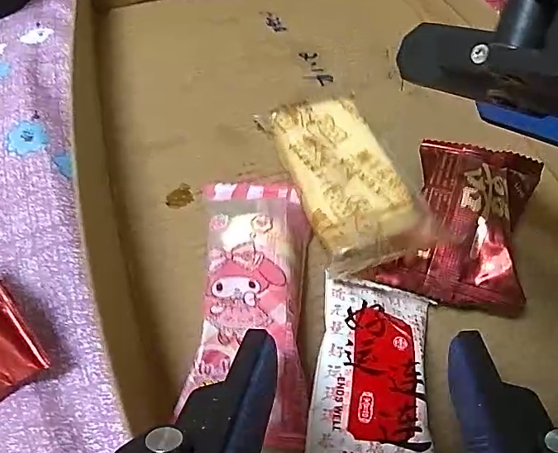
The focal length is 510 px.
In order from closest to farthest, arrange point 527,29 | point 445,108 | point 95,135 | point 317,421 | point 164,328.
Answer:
point 527,29, point 317,421, point 164,328, point 95,135, point 445,108

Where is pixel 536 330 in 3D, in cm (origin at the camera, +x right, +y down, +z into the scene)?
(9.2, 3.9, 16.5)

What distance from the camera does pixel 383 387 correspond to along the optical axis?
138mm

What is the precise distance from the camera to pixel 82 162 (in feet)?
0.52

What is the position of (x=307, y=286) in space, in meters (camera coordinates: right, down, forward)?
(0.009, 0.019, 0.163)

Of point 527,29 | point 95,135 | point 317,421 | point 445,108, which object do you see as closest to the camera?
point 527,29

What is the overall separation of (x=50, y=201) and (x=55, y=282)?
0.04 meters

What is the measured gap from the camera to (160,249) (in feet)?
0.58

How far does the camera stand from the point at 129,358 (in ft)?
0.43

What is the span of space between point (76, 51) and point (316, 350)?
0.15 metres

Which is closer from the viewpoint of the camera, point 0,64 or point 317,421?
point 317,421

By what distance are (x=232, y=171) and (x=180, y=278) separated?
0.05 metres

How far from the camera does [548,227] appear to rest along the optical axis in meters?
0.20

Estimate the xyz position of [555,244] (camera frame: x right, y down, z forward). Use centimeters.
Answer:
(11.5, 0.8, 19.0)

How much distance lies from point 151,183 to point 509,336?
14.5 centimetres

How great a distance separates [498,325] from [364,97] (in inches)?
4.85

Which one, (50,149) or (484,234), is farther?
(50,149)

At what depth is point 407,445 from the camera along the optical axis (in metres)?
0.13

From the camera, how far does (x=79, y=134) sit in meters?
0.17

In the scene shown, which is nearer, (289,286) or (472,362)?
(472,362)

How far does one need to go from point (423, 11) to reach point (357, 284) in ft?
0.69

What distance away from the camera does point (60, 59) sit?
9.66 inches

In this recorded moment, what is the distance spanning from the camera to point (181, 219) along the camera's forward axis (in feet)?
0.61
